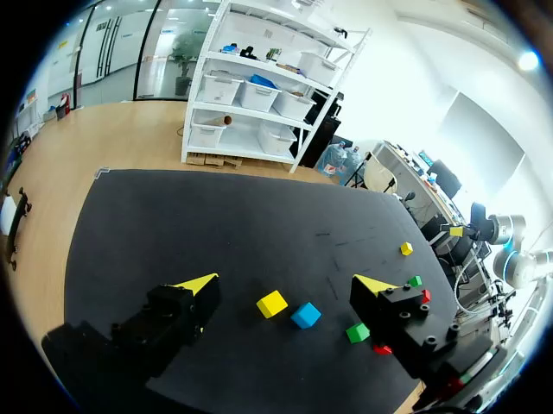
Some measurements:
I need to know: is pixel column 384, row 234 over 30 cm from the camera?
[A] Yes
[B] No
[A]
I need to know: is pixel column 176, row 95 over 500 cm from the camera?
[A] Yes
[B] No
[B]
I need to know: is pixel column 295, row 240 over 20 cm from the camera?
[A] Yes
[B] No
[A]
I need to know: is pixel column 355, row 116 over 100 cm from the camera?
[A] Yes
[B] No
[A]
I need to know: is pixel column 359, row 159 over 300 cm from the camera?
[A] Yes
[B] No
[B]
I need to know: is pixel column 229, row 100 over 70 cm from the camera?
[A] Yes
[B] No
[A]
